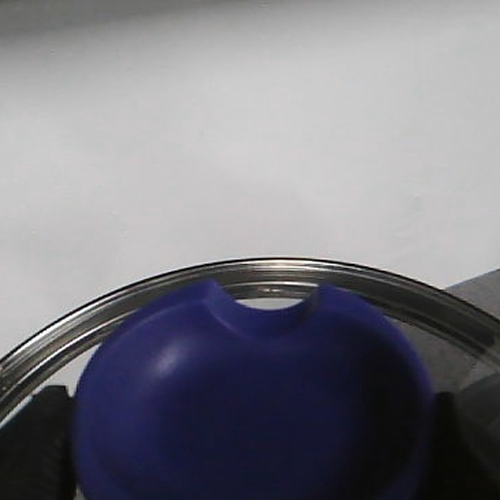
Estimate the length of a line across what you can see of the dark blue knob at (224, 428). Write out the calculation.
Physical size: about 5.5 cm
Edges: (73, 422), (430, 438)
Size in pixels = sqrt((430 - 73)^2 + (438 - 422)^2) = 357 px
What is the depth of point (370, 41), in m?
0.399
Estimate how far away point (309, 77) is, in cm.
39.2
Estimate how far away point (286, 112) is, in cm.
39.8
